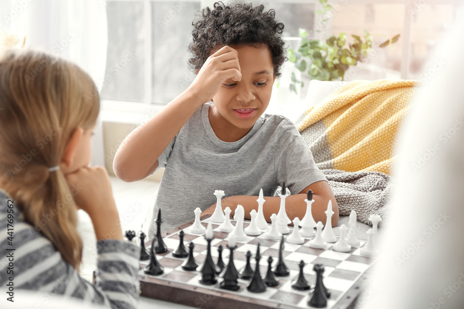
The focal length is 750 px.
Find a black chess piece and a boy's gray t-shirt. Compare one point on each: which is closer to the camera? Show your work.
Black chess piece: pixel (208, 268), depth ~ 120.4 cm
Boy's gray t-shirt: pixel (228, 167), depth ~ 168.7 cm
Compare the depths: 120.4 < 168.7
Answer: black chess piece
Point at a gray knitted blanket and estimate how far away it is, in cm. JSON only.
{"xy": [360, 192], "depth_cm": 178.3}
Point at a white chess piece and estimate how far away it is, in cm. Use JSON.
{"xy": [328, 225], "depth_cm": 140.3}
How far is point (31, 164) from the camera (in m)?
1.094
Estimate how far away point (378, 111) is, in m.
2.086
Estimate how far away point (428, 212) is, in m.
0.895
